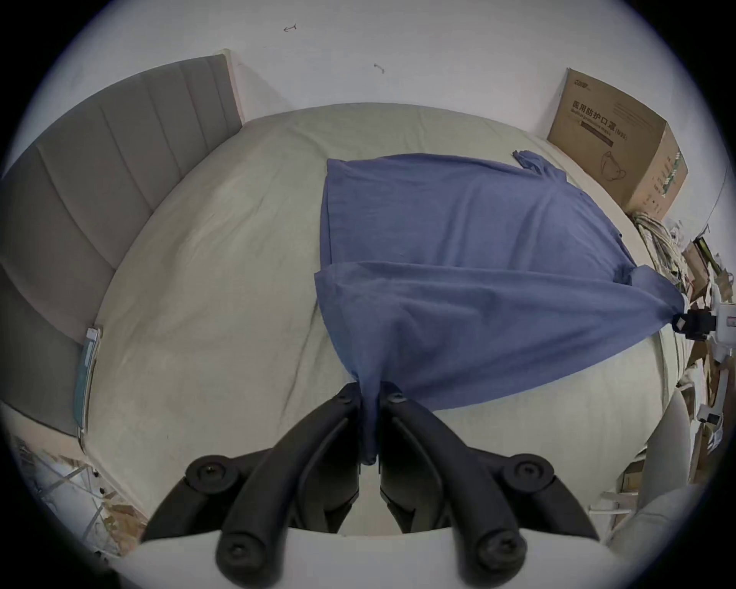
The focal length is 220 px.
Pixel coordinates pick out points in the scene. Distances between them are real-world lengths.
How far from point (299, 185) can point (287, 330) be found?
8.71 inches

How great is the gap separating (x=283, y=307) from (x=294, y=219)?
4.64 inches

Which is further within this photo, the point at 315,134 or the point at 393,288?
the point at 315,134

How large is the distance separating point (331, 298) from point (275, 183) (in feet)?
0.789

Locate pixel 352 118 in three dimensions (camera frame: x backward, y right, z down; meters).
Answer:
(-0.496, -0.047, -0.513)

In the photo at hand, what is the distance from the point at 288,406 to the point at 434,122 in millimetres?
746

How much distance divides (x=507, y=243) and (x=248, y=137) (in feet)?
2.342

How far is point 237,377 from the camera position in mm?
145

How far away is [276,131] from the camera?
0.470 meters

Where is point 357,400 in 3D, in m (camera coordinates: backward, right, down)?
(-0.086, -0.005, 0.045)

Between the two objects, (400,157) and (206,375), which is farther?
(400,157)

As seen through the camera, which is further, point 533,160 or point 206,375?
point 533,160

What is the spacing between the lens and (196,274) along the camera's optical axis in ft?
0.655

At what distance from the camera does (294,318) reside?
173 millimetres

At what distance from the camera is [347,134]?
0.405m

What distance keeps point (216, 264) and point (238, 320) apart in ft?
0.290

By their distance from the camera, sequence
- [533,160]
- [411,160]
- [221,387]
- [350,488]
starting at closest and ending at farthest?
[350,488] < [221,387] < [411,160] < [533,160]

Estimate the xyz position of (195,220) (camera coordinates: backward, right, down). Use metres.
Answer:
(-0.255, -0.267, -0.116)

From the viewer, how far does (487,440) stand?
0.129 metres

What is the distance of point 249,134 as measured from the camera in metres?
0.493

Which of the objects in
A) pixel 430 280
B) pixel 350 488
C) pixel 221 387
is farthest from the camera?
pixel 430 280

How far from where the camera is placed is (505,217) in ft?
0.821

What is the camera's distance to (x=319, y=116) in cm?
53.0
